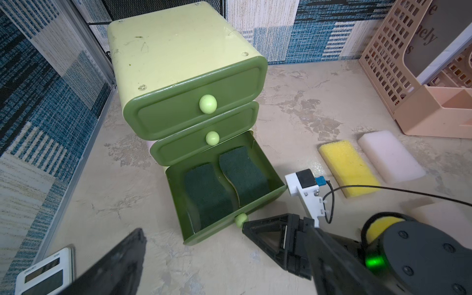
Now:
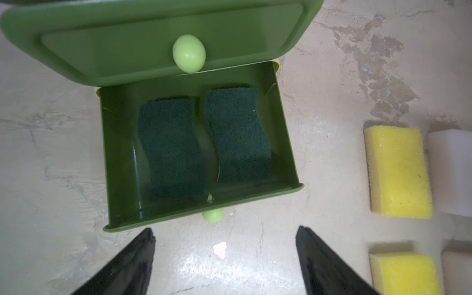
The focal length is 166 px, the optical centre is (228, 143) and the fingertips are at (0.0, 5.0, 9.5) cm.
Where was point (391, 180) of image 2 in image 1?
[345, 172]
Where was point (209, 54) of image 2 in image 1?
[220, 136]
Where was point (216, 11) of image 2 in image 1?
[220, 120]
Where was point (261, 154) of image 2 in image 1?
[260, 180]
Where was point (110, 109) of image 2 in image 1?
[170, 179]
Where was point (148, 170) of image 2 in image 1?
[196, 211]
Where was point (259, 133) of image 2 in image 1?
[255, 168]
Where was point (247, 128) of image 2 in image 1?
[247, 168]
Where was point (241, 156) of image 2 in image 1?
[249, 185]
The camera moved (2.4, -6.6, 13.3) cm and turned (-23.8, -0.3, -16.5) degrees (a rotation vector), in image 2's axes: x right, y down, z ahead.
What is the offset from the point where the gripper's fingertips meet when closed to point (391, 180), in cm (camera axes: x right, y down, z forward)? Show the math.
In image 1: (345, 172)
Lens distortion: small
Corrected for the turn = (345, 172) rotated by (23.8, 0.3, 16.5) degrees = (340, 135)
Shift in x = 340 - 391 = -51 px
Pixels from centre = 340 - 228 = 112 px
Depth = (focal length * move right - pixels from centre * move ahead) / shift = (166 * 2.4 - 112 * 13.3) / (-51) = (398.4 - 1489.6) / (-51) = -1091.2 / (-51) = 21.4 cm
Right of the camera: about 21.2 cm
Down from the camera: about 4.5 cm
From the fingertips = (right, down, depth) - fingertips = (21.2, 4.5, 21.4) - (0.0, 5.0, 9.5) = (21.2, -0.5, 11.9) cm
Is that point where the fingertips would close? no
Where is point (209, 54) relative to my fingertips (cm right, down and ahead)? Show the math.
In image 1: (220, 136)
Lens distortion: small
Corrected for the turn = (220, 136) rotated by (23.8, 0.3, 16.5) degrees = (233, 60)
Shift in x = 233 - 209 = 24 px
Pixels from centre = 233 - 228 = 5 px
Depth = (focal length * move right - pixels from centre * move ahead) / shift = (166 * 2.4 - 5 * 13.3) / 24 = (398.4 - 66.5) / 24 = 331.9 / 24 = 13.8 cm
Right of the camera: about -1.6 cm
Down from the camera: about -6.9 cm
From the fingertips = (right, down, depth) - fingertips = (-1.6, -6.9, 13.8) - (0.0, 5.0, 9.5) = (-1.6, -11.9, 4.3) cm
Is that point where the fingertips would close? no
